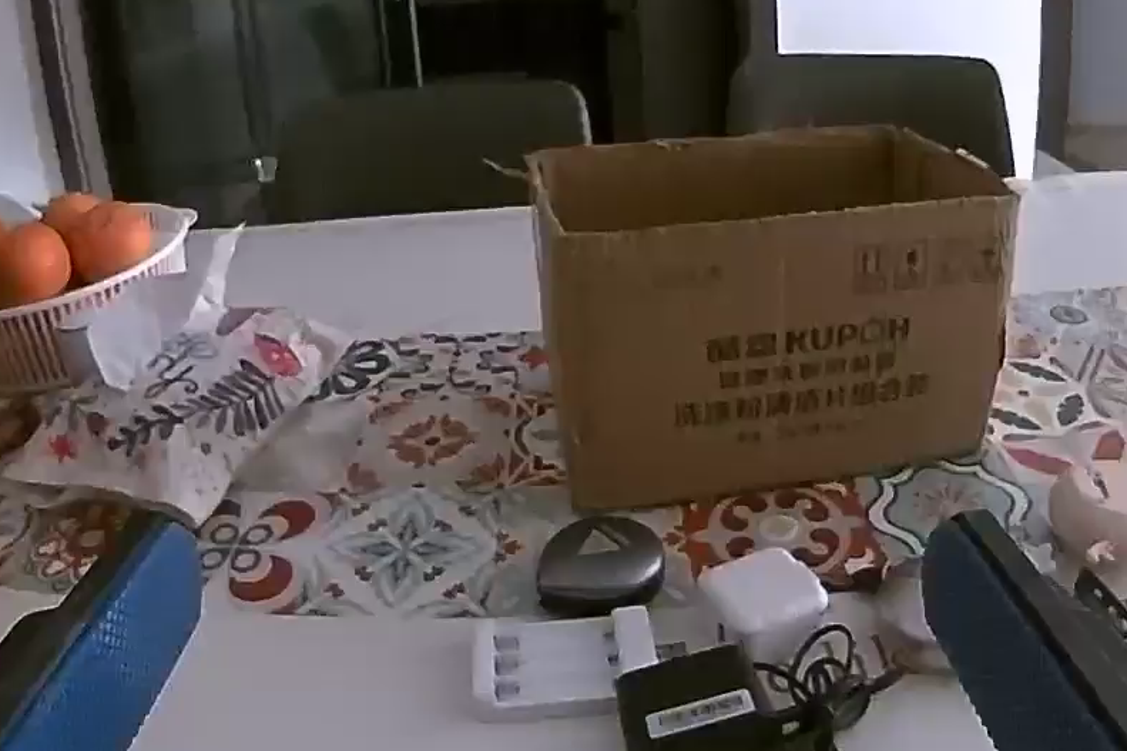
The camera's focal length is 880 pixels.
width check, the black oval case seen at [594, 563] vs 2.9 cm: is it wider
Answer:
Yep.
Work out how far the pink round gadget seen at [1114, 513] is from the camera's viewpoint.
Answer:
32.7 cm.
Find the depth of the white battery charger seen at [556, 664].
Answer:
33.2 cm.
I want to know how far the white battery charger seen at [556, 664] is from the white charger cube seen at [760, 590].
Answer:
8.8 cm.
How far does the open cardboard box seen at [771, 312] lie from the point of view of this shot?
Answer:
39.0 cm.
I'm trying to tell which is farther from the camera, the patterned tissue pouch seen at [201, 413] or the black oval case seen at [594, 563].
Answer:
The patterned tissue pouch.
